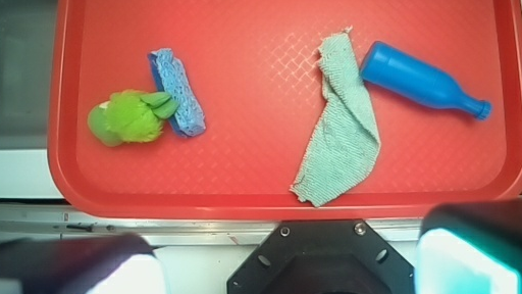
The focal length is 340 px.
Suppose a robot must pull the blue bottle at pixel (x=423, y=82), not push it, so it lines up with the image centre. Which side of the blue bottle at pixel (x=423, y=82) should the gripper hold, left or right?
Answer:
left
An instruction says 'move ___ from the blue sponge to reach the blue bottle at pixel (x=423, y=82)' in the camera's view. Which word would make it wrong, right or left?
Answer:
left
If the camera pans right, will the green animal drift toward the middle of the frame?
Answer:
no
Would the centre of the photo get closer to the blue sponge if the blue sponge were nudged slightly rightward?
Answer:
yes
